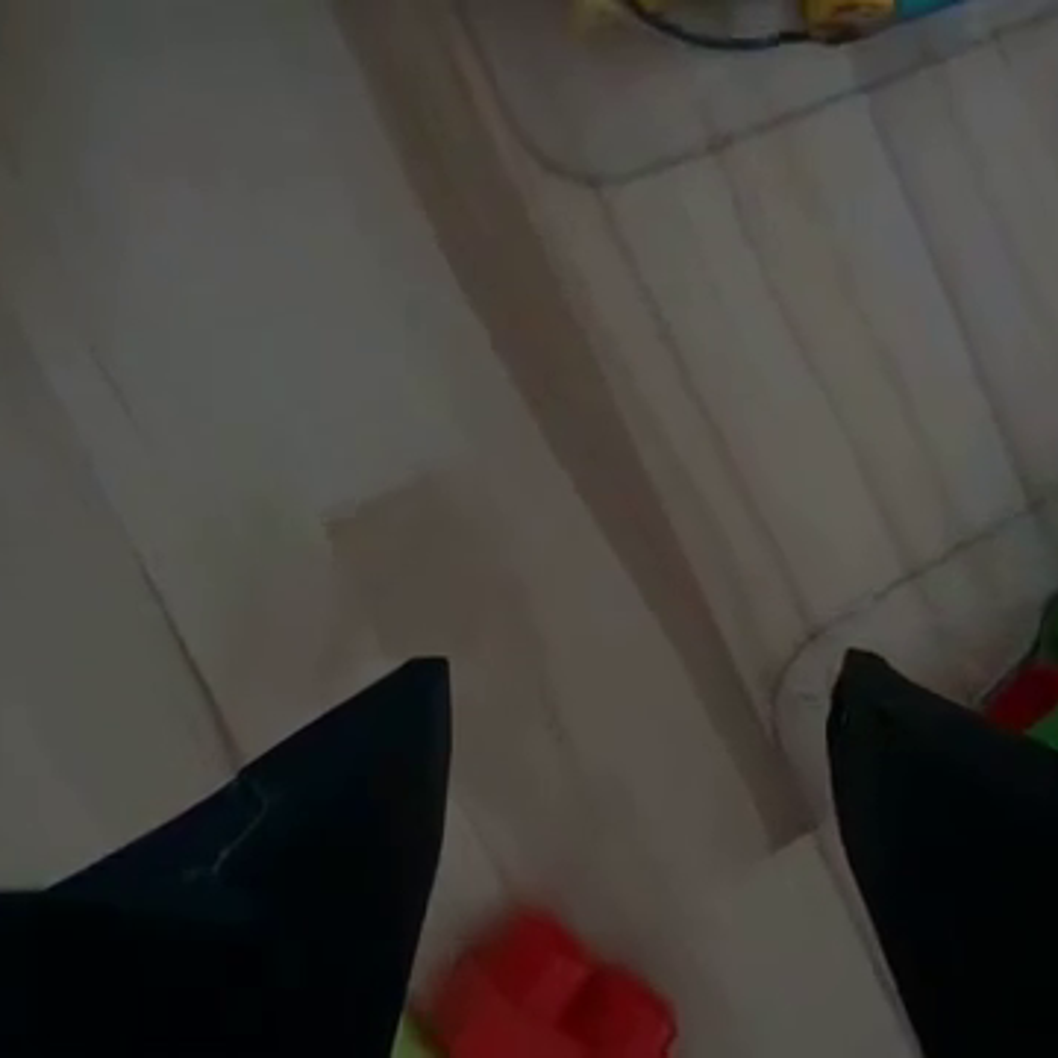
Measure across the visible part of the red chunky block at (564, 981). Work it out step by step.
Real size ≈ 6.1 cm
Edge pixels: (433, 981), (648, 981)
Apparent size = 648 - 433 = 215 px
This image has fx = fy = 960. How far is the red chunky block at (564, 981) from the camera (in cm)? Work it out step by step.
Distance = focal length * real size / apparent size = 960 * 6.1 / 215 = 27.2 cm
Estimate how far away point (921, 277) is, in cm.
30.3
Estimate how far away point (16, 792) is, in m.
0.249
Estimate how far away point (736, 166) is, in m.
0.289
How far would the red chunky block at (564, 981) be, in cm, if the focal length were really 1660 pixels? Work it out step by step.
Distance = focal length * real size / apparent size = 1660 * 6.1 / 215 = 47.1 cm
